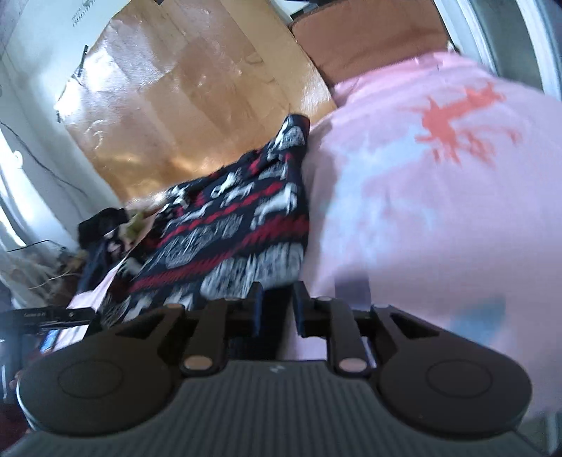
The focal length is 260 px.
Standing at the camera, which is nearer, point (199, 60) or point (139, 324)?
point (139, 324)

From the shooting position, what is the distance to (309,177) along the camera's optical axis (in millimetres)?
310

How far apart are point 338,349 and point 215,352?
0.03 m

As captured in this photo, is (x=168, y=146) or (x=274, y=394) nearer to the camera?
(x=274, y=394)

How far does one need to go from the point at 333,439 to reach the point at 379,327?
4.9 cm

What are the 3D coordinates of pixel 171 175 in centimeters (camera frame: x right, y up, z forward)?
(-29.8, 14.6, 68.1)

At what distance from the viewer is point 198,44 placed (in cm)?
44.1

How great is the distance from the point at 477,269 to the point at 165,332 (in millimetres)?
160

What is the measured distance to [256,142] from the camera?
1.946 ft

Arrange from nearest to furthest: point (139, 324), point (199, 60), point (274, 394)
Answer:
point (274, 394), point (139, 324), point (199, 60)

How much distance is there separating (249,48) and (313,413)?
578mm

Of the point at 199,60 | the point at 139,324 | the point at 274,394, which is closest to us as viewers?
the point at 274,394

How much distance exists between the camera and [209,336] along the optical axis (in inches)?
2.63

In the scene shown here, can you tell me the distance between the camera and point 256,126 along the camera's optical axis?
0.57 metres

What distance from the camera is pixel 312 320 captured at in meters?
0.09

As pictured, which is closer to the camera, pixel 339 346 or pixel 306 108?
pixel 339 346

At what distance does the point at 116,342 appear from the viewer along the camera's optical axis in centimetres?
5.6

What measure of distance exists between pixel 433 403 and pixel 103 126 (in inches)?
32.57

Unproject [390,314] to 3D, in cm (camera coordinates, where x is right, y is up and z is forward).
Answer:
(4.0, -3.1, 8.0)

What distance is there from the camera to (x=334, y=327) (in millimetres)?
74

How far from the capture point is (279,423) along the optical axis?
0.122 feet

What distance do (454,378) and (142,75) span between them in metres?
0.71

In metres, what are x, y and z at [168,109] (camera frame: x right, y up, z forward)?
(-0.268, 0.292, 0.552)
